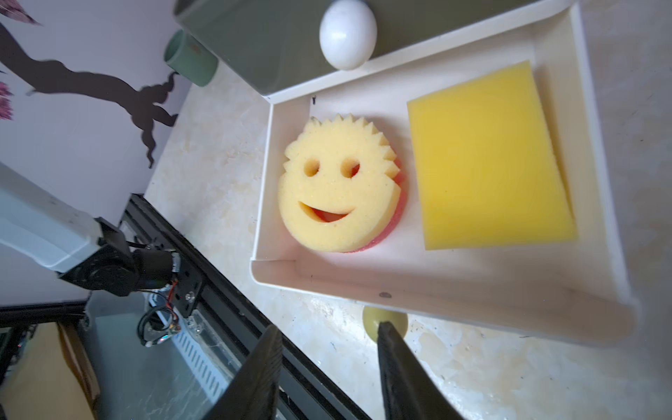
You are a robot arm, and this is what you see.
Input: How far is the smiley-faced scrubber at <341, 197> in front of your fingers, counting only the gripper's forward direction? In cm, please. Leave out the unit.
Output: 9.4
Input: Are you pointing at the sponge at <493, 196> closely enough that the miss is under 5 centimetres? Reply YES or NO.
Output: NO
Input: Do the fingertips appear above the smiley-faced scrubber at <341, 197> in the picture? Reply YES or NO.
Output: NO
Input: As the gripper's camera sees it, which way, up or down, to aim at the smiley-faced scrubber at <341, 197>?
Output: up
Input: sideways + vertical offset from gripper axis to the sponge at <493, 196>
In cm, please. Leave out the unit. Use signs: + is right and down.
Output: [9.3, -3.2]
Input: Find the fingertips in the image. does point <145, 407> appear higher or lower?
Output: lower
